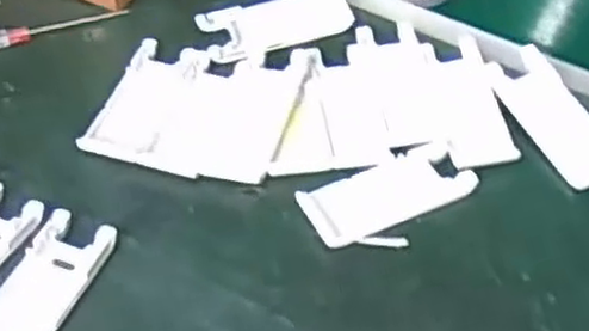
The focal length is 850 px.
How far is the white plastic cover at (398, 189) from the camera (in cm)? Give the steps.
Opposite edges: (316, 232), (476, 173)
Physical size ≈ 10.3 cm
Apparent size = √((476 - 316)² + (232 - 173)²) = 171 px
Depth = focal length × physical size / apparent size = 850 × 10.3 / 171 = 51.2 cm
